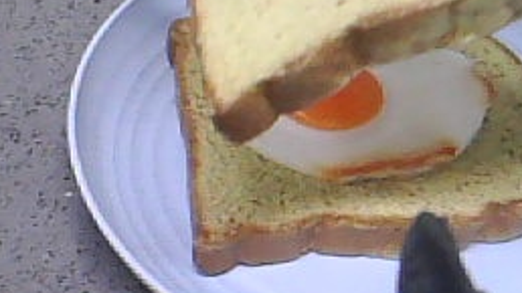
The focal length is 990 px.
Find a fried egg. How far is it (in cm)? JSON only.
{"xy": [413, 112], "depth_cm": 36.2}
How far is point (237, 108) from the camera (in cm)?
27.2
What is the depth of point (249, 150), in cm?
35.6
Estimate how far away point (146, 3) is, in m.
0.41
